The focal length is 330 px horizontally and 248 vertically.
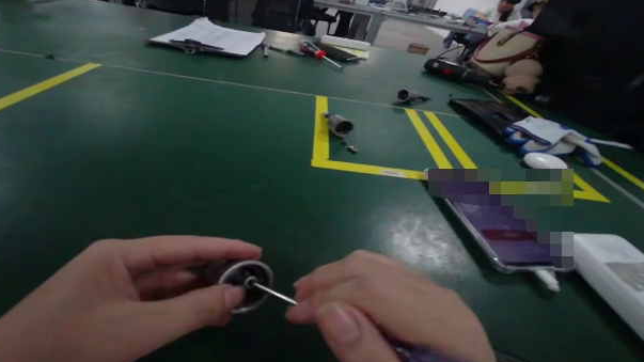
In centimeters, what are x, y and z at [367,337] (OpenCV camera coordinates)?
(1.7, 7.4, 14.0)

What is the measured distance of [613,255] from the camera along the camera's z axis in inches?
12.85

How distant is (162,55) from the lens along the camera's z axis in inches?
24.78

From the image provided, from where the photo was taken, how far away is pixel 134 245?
16.6 centimetres

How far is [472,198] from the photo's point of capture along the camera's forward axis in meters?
0.414

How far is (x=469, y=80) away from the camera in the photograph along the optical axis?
2.745ft

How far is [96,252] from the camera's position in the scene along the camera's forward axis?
0.158m

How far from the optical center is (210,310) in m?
0.163

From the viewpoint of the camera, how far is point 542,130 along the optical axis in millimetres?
554

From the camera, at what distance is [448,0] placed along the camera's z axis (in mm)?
6562
